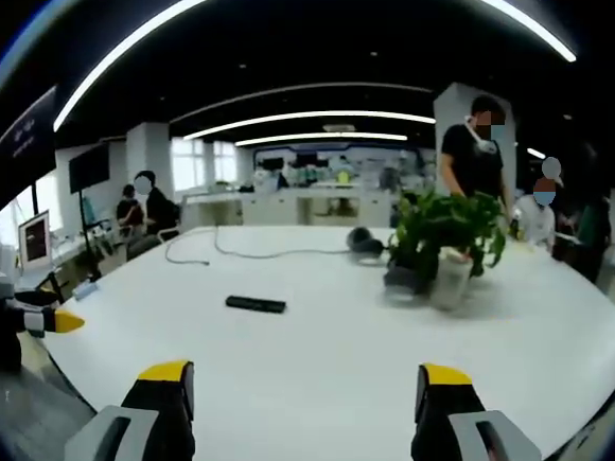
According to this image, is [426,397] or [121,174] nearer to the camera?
[426,397]

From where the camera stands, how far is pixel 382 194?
262.5cm

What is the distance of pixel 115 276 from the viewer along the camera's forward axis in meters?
0.646

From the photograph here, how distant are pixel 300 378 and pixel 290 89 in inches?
154.51

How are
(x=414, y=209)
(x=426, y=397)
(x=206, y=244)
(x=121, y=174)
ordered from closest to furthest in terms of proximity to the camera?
1. (x=426, y=397)
2. (x=414, y=209)
3. (x=206, y=244)
4. (x=121, y=174)

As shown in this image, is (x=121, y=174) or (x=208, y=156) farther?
(x=208, y=156)

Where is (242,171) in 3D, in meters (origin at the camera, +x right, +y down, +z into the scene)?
(-1.580, -1.486, 5.216)

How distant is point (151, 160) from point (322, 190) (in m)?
3.091

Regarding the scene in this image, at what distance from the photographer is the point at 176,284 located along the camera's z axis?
595 millimetres

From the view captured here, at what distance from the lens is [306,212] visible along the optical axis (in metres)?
3.161

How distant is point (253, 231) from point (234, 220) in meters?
2.421

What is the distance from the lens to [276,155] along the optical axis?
17.244 ft

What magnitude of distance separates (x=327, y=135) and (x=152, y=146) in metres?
3.690

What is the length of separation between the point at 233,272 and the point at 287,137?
16.089 feet

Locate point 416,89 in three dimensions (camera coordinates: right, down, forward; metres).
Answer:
(1.668, -2.251, 2.682)

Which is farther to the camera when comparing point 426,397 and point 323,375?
point 323,375

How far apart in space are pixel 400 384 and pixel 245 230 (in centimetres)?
105.9

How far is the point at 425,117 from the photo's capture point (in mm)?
3606

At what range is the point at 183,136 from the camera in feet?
13.107

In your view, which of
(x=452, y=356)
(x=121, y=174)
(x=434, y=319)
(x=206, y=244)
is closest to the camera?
(x=452, y=356)

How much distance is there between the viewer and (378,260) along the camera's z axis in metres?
0.736

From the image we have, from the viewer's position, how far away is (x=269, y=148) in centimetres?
528.4

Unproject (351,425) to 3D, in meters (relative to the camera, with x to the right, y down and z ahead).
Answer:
(0.060, 0.249, 0.203)
